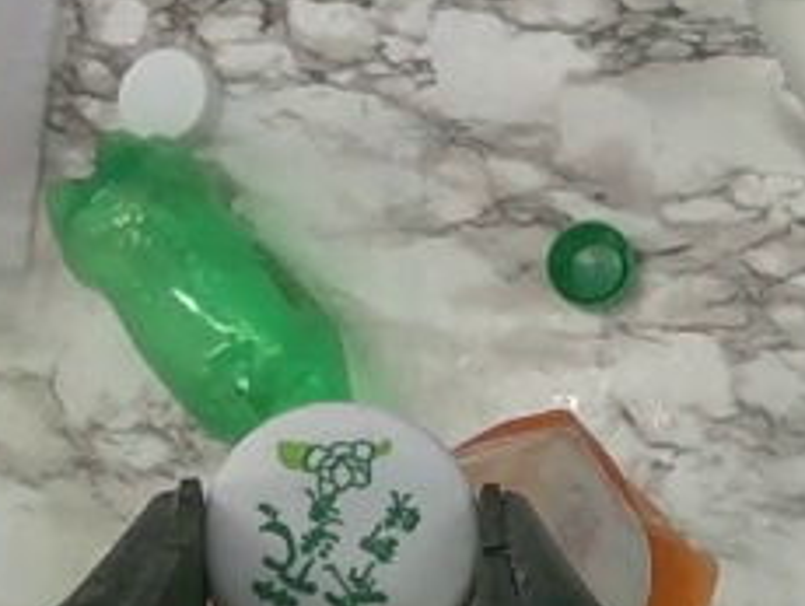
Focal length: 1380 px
**Question:** Seen from the camera, does reaching the green cap at x=589, y=257 from its right put the hand between the white cap at x=341, y=551 and the green cap at x=589, y=257?
**Answer:** no

**Question:** Does the slim green bottle at x=239, y=341 miss out on being the less distant of it and the white cap at x=341, y=551 from the lens?
**Answer:** yes

**Question:** Which side of the green cap at x=589, y=257, left or right as the camera sees it, would you poke so that it slides closer to the white cap at x=341, y=551?
**Answer:** right

**Question:** If depth keying removed only the more distant of the white cap at x=341, y=551 and the green cap at x=589, y=257, would the green cap at x=589, y=257 stay in the picture?
**Answer:** no

